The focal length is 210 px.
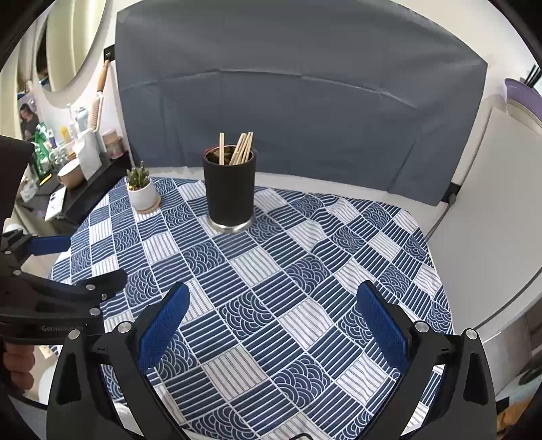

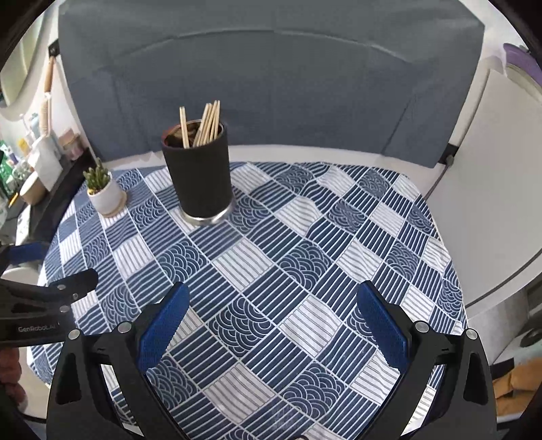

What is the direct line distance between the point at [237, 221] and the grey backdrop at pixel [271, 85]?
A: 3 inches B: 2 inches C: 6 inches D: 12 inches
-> D
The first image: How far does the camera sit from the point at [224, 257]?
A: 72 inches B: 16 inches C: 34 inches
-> B
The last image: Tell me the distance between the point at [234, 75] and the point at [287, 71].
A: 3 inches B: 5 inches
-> B
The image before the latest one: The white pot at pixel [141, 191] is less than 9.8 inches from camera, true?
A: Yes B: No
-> B
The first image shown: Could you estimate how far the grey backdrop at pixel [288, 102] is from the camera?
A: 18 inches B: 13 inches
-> A
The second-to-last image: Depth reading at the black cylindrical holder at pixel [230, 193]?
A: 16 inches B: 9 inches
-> A
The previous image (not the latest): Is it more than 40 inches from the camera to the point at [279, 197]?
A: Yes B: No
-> B
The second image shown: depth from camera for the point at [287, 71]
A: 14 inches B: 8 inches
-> A
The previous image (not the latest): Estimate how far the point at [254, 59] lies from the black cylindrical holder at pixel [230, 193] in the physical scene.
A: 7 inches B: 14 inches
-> B
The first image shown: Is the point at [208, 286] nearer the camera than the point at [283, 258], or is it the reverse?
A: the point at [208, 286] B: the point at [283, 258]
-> A
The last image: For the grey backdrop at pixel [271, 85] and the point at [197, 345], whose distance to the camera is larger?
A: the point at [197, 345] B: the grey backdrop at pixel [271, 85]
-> B
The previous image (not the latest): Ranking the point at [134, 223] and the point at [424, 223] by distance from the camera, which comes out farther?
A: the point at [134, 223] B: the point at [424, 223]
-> B
